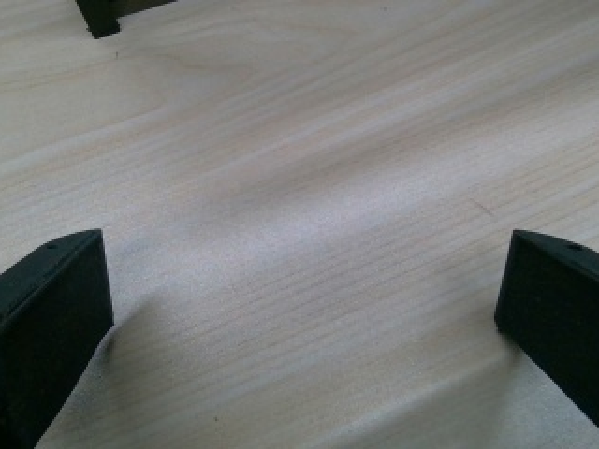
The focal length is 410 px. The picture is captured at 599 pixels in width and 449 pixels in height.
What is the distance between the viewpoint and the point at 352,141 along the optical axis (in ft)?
0.584

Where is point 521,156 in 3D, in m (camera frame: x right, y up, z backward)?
(0.091, 0.028, -0.176)

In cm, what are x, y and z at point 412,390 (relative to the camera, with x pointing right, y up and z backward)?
(3.5, -5.1, -12.8)

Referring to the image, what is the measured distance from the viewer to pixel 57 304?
2.88 inches

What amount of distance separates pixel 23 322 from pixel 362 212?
0.121m

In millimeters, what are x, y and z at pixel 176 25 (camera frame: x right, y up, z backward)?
(-68, 110, -218)

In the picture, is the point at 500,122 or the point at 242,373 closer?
the point at 242,373

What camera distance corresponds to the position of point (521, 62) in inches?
8.00

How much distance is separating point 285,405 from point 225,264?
5.2 centimetres

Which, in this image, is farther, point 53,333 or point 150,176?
point 150,176

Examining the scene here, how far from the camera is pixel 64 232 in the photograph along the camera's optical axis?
5.98 inches

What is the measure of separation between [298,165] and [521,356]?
0.104 m

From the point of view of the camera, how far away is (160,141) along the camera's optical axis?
0.579 ft

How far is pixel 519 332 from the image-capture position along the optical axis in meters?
0.098

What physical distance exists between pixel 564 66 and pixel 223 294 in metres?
0.191

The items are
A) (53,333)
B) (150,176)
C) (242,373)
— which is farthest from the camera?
(150,176)

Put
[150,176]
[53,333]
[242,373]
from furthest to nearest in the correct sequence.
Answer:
[150,176] → [242,373] → [53,333]

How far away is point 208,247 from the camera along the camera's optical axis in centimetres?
15.1

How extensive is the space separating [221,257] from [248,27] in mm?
137

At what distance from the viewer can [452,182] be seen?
0.169 metres

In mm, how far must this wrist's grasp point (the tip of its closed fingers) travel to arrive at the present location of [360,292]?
40

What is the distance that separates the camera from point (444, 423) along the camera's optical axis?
4.88 inches

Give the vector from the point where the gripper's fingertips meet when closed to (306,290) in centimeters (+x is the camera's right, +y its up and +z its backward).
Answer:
(0.2, -1.6, -3.0)

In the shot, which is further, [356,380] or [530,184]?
[530,184]

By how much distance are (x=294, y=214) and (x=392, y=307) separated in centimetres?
5.0

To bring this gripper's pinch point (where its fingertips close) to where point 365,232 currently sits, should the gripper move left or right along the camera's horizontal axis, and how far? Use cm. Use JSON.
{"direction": "right", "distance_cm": 2.5}

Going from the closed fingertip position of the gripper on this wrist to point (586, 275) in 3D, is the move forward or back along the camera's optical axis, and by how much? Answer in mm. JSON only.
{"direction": "back", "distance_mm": 35}
